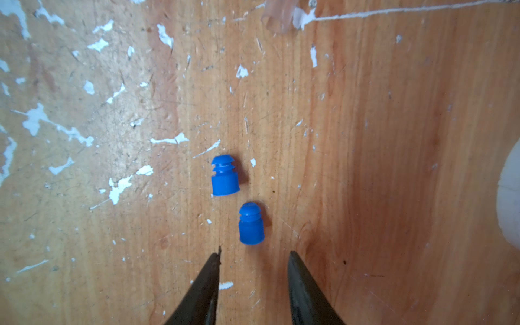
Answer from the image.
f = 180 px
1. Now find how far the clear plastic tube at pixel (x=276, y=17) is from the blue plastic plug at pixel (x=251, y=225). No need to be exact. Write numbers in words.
Twelve centimetres
